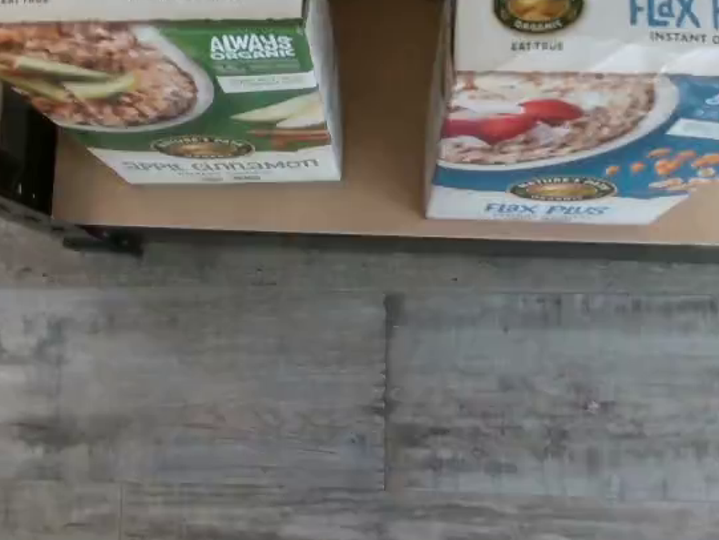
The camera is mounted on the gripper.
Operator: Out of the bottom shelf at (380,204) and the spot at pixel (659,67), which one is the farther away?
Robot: The bottom shelf at (380,204)
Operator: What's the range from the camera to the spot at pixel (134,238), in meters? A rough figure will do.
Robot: 0.54 m
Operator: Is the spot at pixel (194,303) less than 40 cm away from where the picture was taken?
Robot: No
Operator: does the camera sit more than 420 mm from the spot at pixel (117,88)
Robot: No
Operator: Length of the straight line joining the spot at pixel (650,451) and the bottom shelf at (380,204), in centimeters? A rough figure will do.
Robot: 24 cm
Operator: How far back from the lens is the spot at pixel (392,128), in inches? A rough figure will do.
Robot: 19 in
